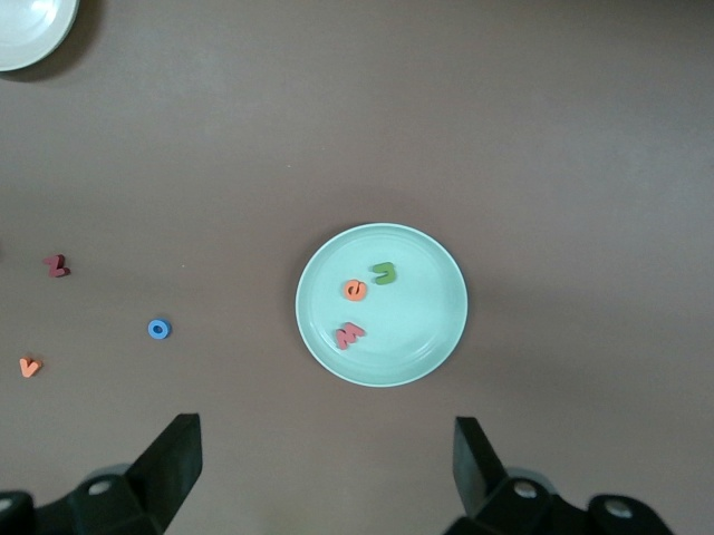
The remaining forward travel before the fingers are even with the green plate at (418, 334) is 14.1 inches.
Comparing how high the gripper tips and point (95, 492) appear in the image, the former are higher.
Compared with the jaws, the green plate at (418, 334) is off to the right.
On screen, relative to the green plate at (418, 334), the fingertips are lower.
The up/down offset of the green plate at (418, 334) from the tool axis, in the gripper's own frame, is 2.5 inches down.
